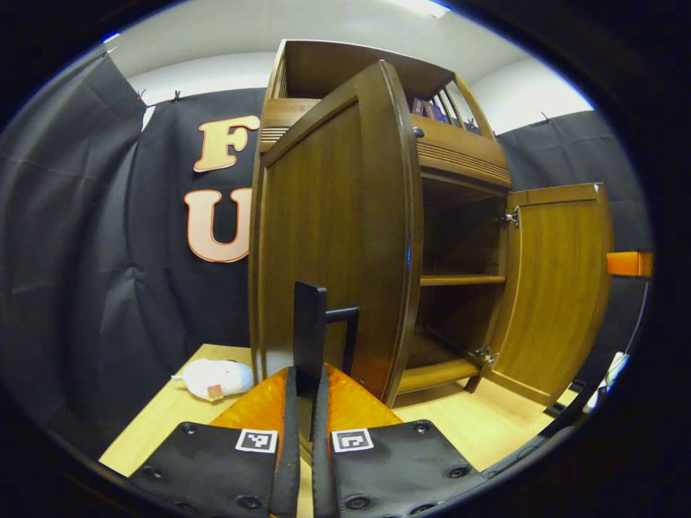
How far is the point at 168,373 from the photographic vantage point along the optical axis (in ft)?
2.308

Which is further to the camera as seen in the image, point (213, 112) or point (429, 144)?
point (213, 112)

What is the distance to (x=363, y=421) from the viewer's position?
0.249 ft

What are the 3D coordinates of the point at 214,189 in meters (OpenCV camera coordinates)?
(-0.500, -0.314, 0.756)

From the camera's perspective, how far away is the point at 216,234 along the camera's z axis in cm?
77.3

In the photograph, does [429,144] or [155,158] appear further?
[155,158]

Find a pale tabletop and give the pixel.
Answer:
(494, 424)

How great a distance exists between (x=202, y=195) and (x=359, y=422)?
3.085ft

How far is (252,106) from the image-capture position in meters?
0.773

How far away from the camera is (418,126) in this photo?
1.205ft

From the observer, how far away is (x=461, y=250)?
1.968ft

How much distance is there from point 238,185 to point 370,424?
91.4 cm

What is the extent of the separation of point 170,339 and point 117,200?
2.400 feet

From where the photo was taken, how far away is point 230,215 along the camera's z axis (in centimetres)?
78.2

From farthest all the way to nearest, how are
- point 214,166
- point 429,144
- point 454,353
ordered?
point 214,166
point 454,353
point 429,144

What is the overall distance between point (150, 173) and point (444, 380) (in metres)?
1.295

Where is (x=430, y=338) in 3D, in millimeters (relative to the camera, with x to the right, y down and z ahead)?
(283, 284, 672)

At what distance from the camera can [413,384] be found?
41.4cm
